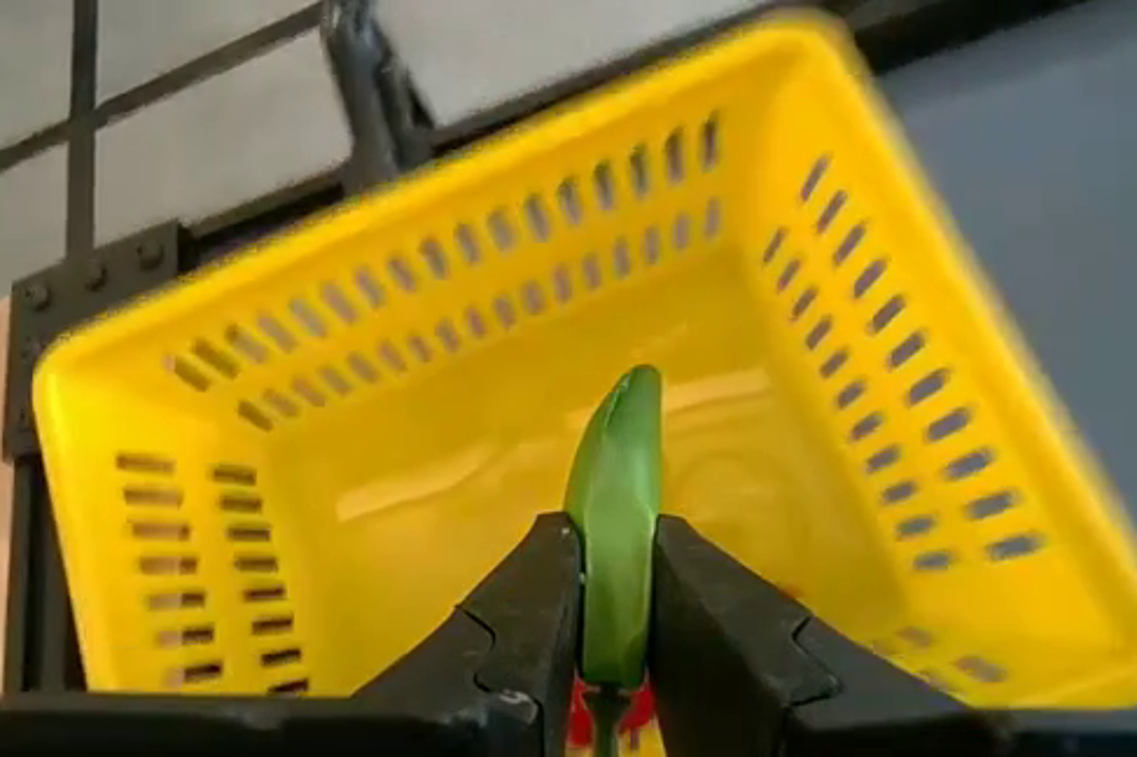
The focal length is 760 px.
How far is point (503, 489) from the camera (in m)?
0.176
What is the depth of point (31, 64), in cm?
167.8
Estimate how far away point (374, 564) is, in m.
0.178
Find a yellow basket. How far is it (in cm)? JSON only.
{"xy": [314, 419], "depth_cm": 18.3}
